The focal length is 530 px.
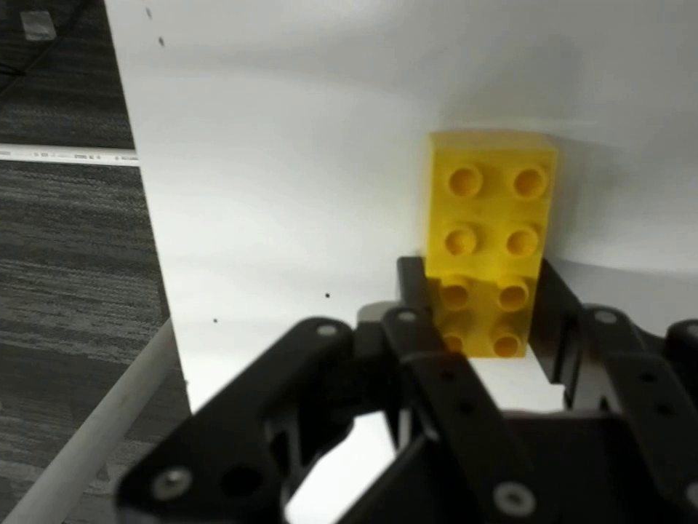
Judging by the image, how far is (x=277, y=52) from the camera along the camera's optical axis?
0.504 feet

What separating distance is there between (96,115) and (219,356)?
3.372ft

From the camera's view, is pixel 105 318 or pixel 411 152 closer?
pixel 411 152

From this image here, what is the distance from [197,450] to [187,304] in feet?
0.399

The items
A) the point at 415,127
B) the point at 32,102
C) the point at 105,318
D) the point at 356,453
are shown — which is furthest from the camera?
the point at 105,318

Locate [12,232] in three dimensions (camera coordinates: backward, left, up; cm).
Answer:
(-124.0, 75.5, 6.6)

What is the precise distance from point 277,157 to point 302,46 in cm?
3.4

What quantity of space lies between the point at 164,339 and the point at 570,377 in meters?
0.508

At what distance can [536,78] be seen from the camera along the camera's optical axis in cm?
14.3

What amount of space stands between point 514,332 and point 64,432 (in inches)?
66.21

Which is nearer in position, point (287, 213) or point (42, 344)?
point (287, 213)

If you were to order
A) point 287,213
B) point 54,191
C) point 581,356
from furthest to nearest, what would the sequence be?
1. point 54,191
2. point 287,213
3. point 581,356

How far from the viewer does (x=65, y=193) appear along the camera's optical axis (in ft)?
3.850

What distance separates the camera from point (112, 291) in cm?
127.9

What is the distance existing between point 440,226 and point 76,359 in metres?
1.469

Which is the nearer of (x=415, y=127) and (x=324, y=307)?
(x=415, y=127)

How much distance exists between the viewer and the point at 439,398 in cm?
8.9

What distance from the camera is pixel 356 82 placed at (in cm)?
15.3

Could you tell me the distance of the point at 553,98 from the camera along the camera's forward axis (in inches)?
5.67

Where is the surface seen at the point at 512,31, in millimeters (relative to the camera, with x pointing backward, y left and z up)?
(-139, -43, 61)

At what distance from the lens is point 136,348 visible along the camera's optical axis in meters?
1.352

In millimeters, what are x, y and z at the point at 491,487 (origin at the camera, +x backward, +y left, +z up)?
(-68, -18, -29)

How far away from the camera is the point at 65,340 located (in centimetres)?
137.4
